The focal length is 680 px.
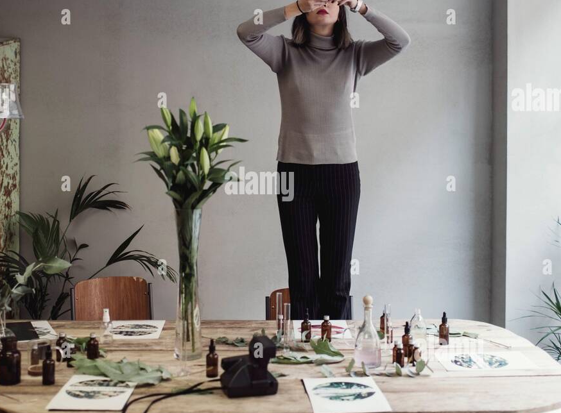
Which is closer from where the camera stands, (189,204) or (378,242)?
(189,204)

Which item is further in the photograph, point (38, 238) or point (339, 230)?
point (38, 238)

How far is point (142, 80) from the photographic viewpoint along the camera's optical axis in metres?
4.48

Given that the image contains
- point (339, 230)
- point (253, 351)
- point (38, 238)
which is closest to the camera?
point (253, 351)

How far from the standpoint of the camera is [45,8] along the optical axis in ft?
14.6

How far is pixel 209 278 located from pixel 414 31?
2116mm

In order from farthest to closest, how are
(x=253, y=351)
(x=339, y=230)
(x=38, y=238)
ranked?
(x=38, y=238)
(x=339, y=230)
(x=253, y=351)

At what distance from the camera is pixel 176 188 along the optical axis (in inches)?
81.9

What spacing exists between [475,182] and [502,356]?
7.77 feet

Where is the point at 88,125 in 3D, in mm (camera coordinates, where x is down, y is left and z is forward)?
(-539, 1277, 4480)

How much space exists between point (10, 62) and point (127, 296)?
6.66ft

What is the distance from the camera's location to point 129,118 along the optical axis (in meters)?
4.49

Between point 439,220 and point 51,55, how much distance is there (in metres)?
2.79

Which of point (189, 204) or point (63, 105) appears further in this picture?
point (63, 105)

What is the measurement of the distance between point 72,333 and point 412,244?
103 inches

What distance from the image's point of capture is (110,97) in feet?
14.7

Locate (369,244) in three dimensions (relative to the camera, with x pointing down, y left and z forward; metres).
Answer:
(0.26, -0.59, 4.55)

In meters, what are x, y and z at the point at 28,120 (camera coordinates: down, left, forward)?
(-0.57, 1.67, 4.46)

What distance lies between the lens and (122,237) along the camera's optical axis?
14.8ft

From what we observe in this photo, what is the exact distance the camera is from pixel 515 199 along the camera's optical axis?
13.9ft

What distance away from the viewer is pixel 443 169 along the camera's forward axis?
454cm

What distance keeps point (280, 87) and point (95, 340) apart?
1.35 metres

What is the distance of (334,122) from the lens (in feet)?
9.47
